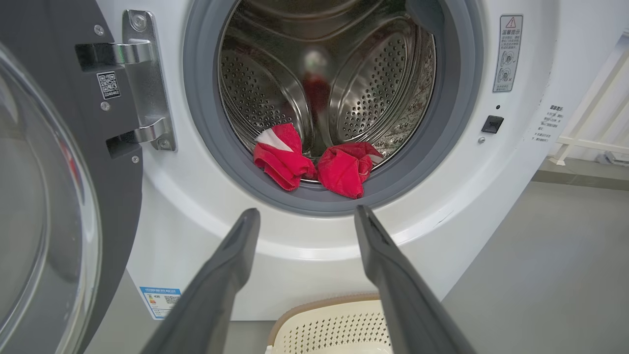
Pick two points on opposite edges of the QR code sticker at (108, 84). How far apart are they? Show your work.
Physical span ≈ 1.9 cm
Endpoints: (105, 72), (112, 98)
Apparent span = √((112 − 105)² + (98 − 72)²) = 27 px
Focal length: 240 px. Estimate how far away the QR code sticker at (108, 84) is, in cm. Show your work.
Distance from the camera = focal length × physical span / apparent span = 240 × 1.9 / 27 = 16.9 cm
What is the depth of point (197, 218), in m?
0.300
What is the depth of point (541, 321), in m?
0.533
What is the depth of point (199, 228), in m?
0.304
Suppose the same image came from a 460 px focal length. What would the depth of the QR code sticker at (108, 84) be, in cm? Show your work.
Distance from the camera = focal length × physical span / apparent span = 460 × 1.9 / 27 = 32.4 cm
